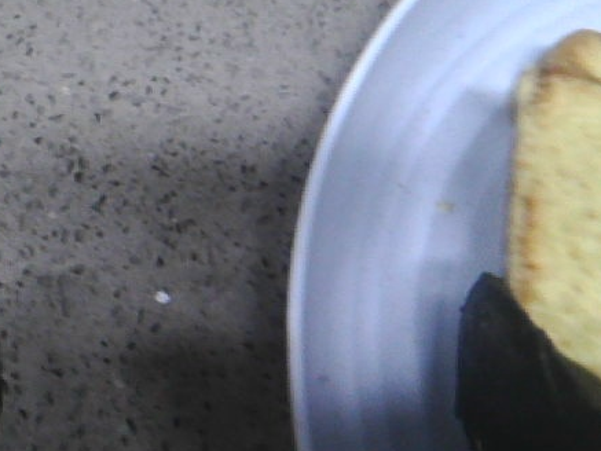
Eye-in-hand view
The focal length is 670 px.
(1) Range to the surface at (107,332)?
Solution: 149mm
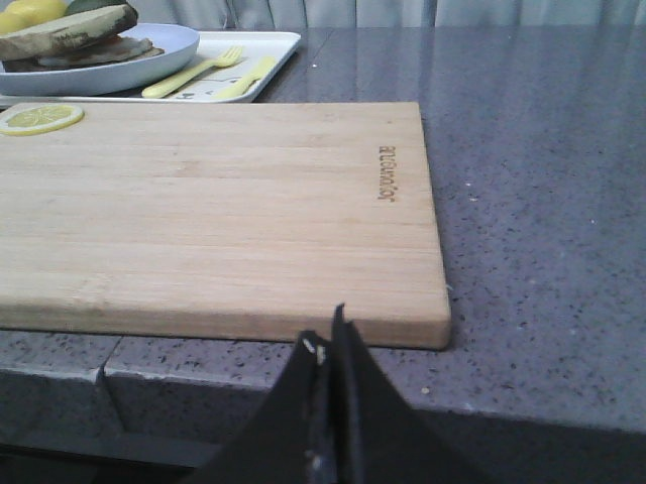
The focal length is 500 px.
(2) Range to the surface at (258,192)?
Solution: 269mm
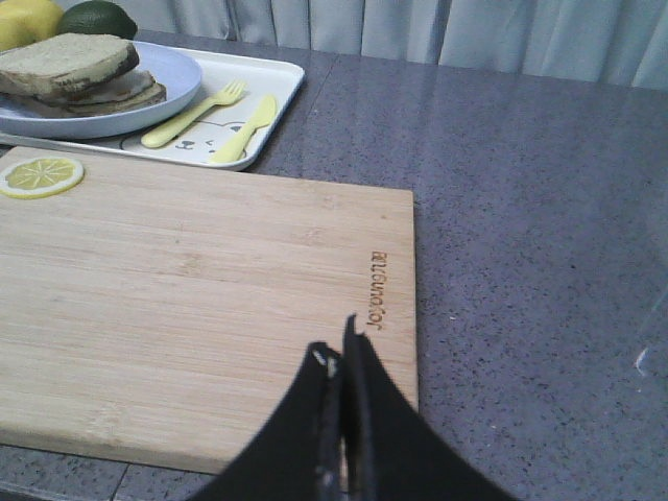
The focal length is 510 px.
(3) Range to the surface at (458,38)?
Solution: 682mm
